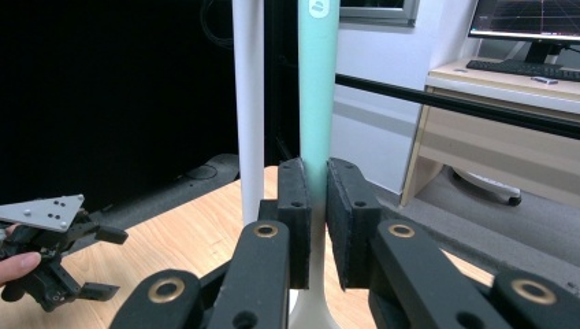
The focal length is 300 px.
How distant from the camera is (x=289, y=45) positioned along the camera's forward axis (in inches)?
59.70

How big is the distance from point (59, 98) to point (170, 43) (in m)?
0.53

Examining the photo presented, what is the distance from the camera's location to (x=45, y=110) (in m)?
1.17

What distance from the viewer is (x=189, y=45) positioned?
1.50m

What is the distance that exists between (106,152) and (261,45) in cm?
147.5

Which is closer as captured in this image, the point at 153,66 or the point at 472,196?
the point at 153,66

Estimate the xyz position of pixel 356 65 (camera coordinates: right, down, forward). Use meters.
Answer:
(0.347, -0.512, 1.540)

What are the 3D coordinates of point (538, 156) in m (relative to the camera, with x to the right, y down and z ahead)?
(0.964, -0.028, 1.143)

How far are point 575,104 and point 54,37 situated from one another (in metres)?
1.83

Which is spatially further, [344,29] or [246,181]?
[344,29]

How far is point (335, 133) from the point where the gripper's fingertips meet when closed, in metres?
1.73

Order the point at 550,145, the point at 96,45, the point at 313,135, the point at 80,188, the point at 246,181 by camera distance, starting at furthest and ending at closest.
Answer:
the point at 80,188 → the point at 96,45 → the point at 550,145 → the point at 246,181 → the point at 313,135

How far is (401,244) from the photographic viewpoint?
0.06 m

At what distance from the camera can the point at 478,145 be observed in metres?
1.28

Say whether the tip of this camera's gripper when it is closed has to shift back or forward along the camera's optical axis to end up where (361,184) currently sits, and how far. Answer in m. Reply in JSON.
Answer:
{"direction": "back", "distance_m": 0.027}

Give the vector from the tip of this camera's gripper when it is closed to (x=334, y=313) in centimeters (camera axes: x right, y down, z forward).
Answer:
(5.6, 20.7, 31.2)

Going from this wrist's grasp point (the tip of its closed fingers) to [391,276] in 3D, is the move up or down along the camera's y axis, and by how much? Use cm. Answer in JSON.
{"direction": "down", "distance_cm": 1.7}

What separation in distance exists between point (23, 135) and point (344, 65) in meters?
1.46

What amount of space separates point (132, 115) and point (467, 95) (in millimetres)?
1494

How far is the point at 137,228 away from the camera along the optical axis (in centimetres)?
57.3

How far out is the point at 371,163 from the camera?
1697 mm

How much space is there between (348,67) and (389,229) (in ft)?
5.34

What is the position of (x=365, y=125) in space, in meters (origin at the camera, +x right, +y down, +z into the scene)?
(0.419, -0.212, 1.631)

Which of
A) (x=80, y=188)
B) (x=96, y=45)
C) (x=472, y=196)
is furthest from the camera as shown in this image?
(x=472, y=196)

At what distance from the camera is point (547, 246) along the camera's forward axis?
4.506ft

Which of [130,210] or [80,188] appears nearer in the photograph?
[80,188]

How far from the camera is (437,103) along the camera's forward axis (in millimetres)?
1039
